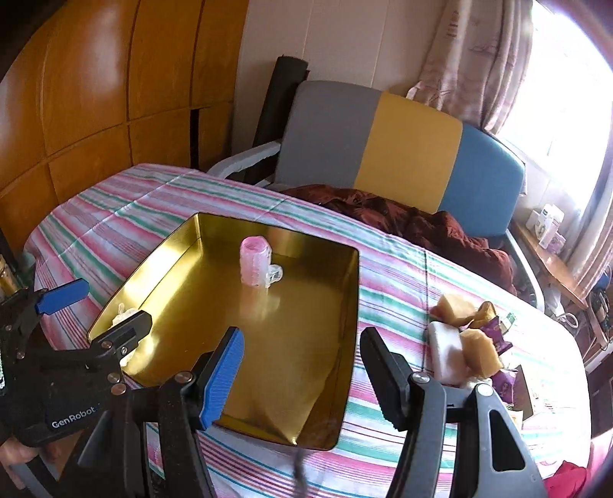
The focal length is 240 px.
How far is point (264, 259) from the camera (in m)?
0.307
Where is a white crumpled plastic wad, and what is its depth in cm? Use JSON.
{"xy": [122, 312], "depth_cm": 23.1}
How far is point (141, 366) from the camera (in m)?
0.214
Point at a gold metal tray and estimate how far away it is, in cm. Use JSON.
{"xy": [354, 290], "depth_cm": 30.2}
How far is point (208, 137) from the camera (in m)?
1.137
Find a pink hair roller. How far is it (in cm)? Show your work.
Position in the image: (253, 264)
Endpoints: (259, 236), (262, 287)
Span in the image = sqrt((262 - 259)^2 + (287 - 236)^2) = 51 px
Actual span ≈ 7.1 cm
Distance from the camera = focal length * actual span / span in the image = 240 * 7.1 / 51 = 33.4 cm
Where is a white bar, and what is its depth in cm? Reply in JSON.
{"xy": [446, 351], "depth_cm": 27.6}
